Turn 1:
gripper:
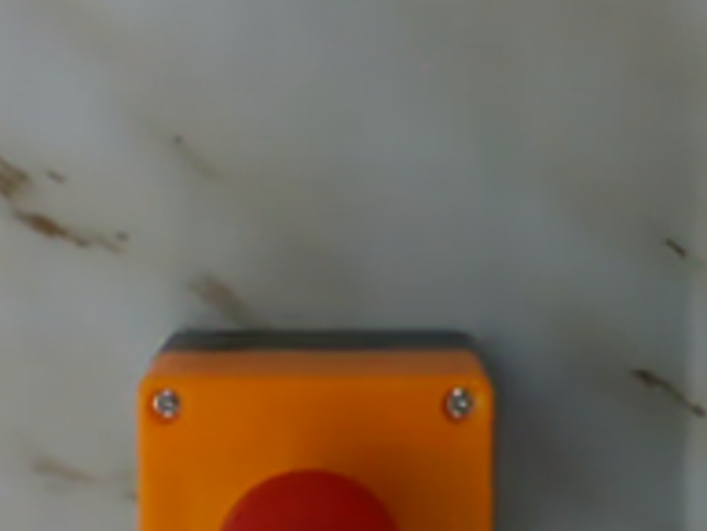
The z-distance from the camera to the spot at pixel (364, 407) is 35.8 centimeters.
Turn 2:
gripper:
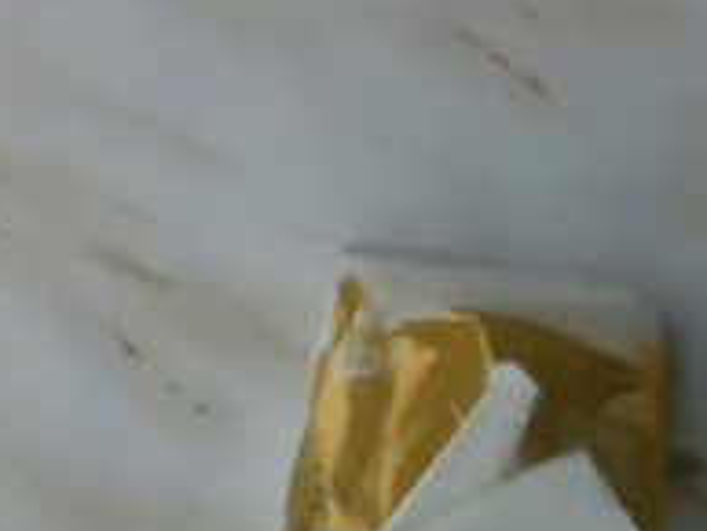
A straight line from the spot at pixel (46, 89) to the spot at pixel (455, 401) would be 14.5 centimeters long.
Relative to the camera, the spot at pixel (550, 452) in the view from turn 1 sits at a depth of 42.6 centimeters.
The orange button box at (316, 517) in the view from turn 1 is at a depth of 33.6 centimeters.
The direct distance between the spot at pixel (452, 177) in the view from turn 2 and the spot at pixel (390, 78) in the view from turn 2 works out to 3.2 centimeters.
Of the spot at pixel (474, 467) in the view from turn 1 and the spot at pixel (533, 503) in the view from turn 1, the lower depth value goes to the spot at pixel (474, 467) in the view from turn 1.
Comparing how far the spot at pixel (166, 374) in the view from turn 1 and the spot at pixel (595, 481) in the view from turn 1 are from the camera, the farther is the spot at pixel (595, 481) in the view from turn 1.
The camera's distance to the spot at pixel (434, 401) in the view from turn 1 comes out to 35.9 centimeters.
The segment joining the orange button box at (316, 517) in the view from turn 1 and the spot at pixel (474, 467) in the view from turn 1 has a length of 4.2 centimeters.
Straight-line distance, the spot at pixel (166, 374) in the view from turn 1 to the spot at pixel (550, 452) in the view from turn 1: 11.5 centimeters.
